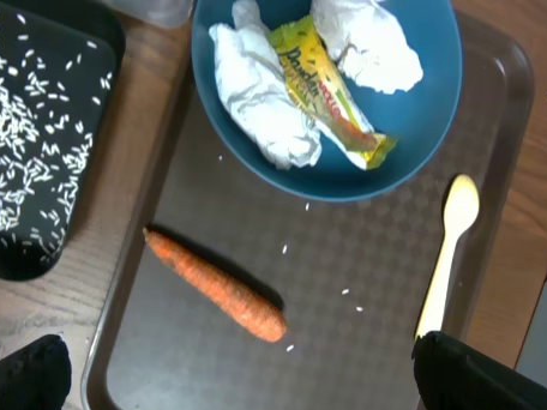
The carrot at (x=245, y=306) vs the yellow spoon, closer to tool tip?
The carrot
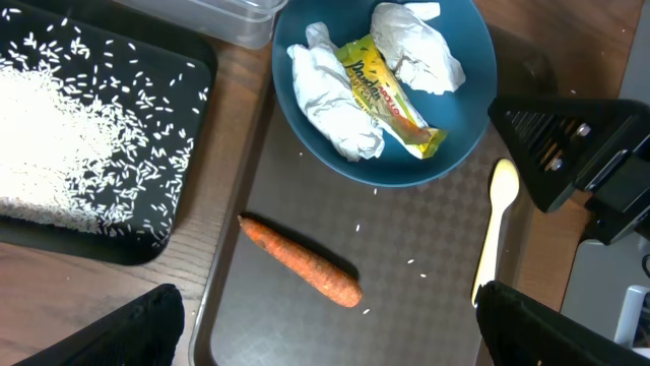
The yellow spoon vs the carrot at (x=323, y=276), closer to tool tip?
The carrot
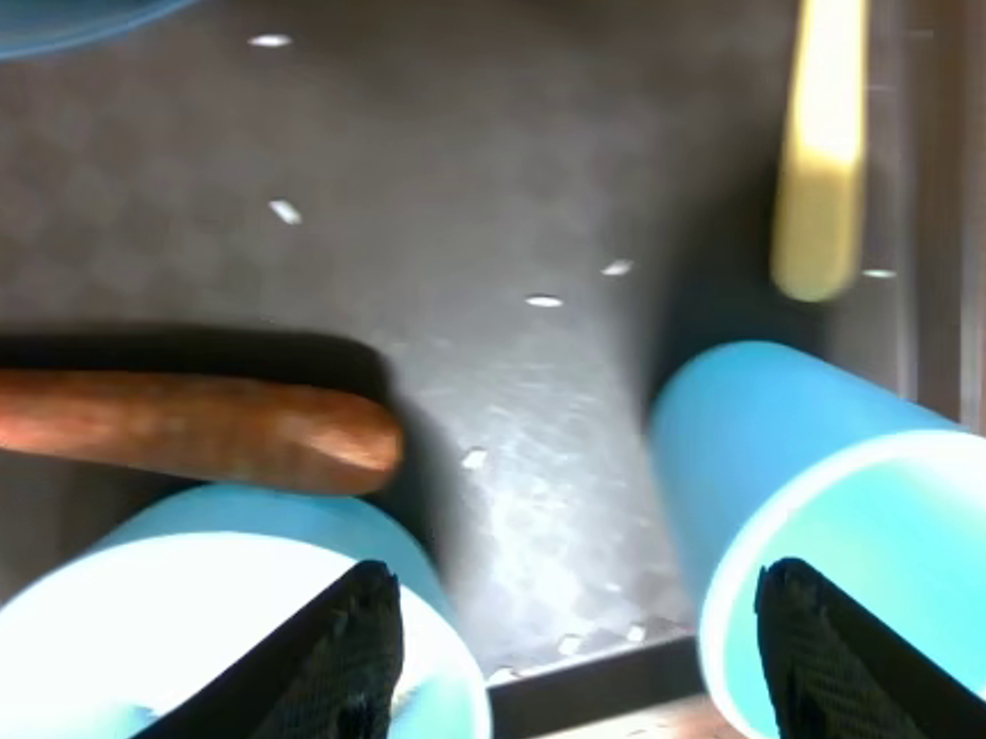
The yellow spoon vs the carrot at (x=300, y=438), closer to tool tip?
The carrot
